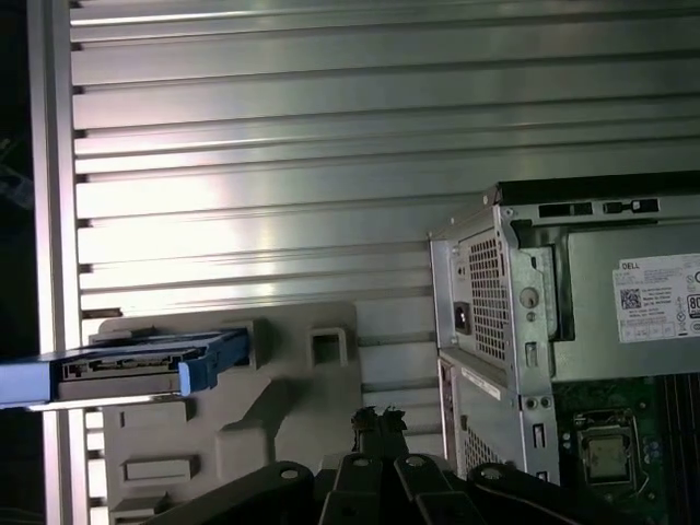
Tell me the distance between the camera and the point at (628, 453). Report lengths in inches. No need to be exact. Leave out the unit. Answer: 14
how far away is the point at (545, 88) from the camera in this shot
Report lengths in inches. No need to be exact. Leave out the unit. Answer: 15
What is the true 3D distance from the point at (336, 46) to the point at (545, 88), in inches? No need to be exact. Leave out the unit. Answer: 8
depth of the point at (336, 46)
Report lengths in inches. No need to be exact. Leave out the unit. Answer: 15
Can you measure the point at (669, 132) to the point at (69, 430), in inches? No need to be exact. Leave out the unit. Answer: 23
